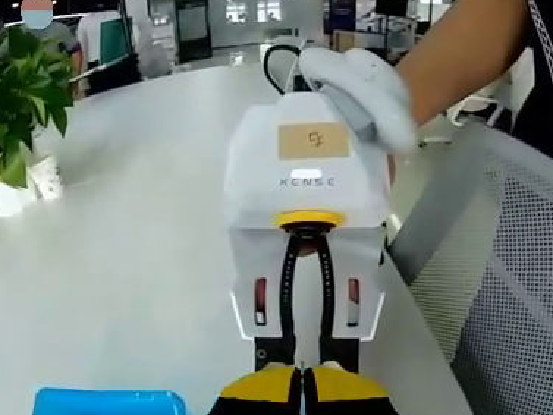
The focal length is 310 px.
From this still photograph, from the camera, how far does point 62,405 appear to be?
0.15 metres

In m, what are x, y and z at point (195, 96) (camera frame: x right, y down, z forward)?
(-0.272, -0.373, 0.965)

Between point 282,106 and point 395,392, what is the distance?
20.9 cm

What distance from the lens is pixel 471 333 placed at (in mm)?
232

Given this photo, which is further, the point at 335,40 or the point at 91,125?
the point at 335,40

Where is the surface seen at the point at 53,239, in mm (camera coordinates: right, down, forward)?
(-336, 42, 375)

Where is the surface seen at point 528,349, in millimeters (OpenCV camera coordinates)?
(203, 113, 169)

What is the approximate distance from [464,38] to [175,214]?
39.0cm

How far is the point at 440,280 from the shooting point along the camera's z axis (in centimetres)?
28.0

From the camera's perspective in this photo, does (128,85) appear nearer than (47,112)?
No

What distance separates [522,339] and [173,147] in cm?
63.0

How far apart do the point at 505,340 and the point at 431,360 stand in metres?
0.07

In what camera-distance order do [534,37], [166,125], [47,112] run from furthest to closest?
[166,125], [47,112], [534,37]

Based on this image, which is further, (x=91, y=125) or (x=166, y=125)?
(x=91, y=125)

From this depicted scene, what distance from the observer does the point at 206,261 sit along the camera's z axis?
1.057 feet

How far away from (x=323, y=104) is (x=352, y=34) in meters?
5.00

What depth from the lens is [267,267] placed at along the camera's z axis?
0.17 m

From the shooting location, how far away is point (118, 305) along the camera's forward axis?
0.28m

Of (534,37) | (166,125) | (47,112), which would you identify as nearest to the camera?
(534,37)

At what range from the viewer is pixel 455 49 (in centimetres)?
21.4

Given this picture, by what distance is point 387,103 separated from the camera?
0.11 meters

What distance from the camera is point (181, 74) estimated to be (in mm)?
1452

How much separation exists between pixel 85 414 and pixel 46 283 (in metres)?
0.21
